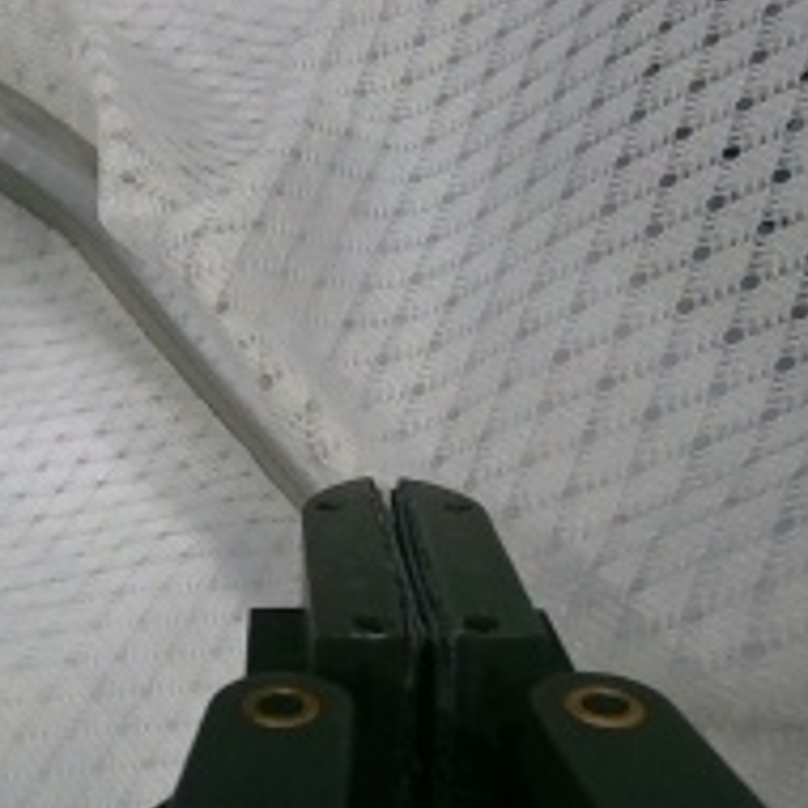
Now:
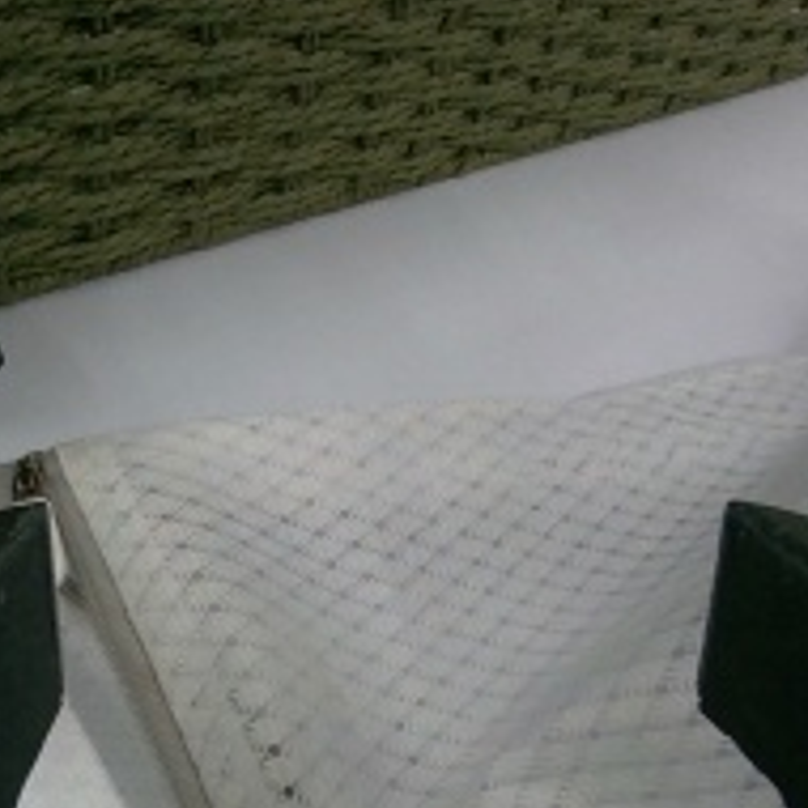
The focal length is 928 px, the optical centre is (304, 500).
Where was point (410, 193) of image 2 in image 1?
out of view
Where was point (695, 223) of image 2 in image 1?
out of view
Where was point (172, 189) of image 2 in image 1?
out of view
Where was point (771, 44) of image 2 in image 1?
out of view
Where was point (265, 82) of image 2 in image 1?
out of view
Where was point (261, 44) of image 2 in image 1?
out of view
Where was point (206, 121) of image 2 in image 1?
out of view
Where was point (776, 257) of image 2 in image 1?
out of view
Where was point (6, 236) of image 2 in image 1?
out of view
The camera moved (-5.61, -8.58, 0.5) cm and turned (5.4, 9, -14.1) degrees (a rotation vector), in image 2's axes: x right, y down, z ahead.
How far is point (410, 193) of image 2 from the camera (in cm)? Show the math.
Match in image 1: out of view, so can't triangulate
Depth ≈ 29.3 cm
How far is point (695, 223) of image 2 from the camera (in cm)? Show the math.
Match in image 1: out of view, so can't triangulate
Depth ≈ 30.5 cm
